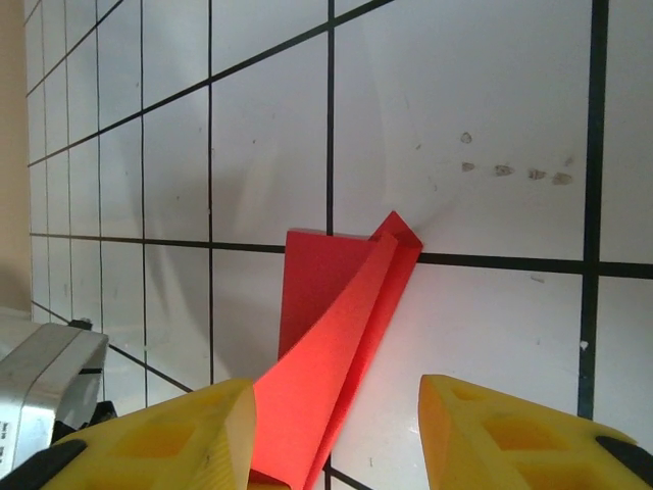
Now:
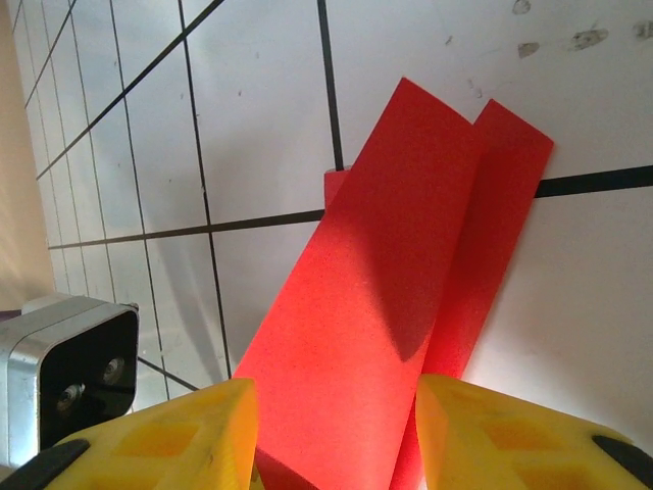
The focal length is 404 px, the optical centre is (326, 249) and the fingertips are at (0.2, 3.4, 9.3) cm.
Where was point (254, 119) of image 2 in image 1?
[263, 165]
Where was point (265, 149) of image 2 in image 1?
[270, 191]
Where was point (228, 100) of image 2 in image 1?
[242, 144]
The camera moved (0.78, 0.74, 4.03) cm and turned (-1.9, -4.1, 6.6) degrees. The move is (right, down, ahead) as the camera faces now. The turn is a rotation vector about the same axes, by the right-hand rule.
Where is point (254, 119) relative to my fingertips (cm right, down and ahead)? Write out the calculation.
In image 1: (263, 165)
Lens distortion: small
With the camera's turn undone = (263, 165) rotated by (1.9, 4.1, -6.6) degrees = (282, 158)
Parallax in y = 158 - 119 = 39 px
Pixels from centre = 158 - 249 = -91 px
Depth = (focal length * move down - pixels from centre * move ahead) / parallax = (404 * 0.74 - (-91) * 4.03) / 39 = (298.96 - (-366.73)) / 39 = 665.69 / 39 = 17.1 cm
Right of the camera = (x - centre x) * depth / focal length = (254 - 326) * 17.1 / 404 = -3.0 cm
Down from the camera = (y - centre y) * depth / focal length = (119 - 249) * 17.1 / 404 = -5.5 cm
From the fingertips = (right, down, depth) - fingertips = (-3.0, -5.5, 17.1) - (0.2, 3.4, 9.3) = (-3.2, -8.9, 7.8) cm
Between the fingers? no
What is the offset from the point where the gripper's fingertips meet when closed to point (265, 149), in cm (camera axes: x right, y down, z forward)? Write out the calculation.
In image 1: (270, 191)
Lens distortion: small
With the camera's turn undone = (270, 191) rotated by (1.9, 4.1, -6.6) degrees = (292, 183)
Parallax in y = 183 - 149 = 34 px
Pixels from centre = 183 - 249 = -66 px
Depth = (focal length * move down - pixels from centre * move ahead) / parallax = (404 * 0.74 - (-66) * 4.03) / 34 = (298.96 - (-265.98)) / 34 = 564.94 / 34 = 16.6 cm
Right of the camera = (x - centre x) * depth / focal length = (265 - 326) * 16.6 / 404 = -2.5 cm
Down from the camera = (y - centre y) * depth / focal length = (149 - 249) * 16.6 / 404 = -4.1 cm
From the fingertips = (right, down, depth) - fingertips = (-2.5, -4.1, 16.6) - (0.2, 3.4, 9.3) = (-2.7, -7.5, 7.3) cm
Between the fingers? no
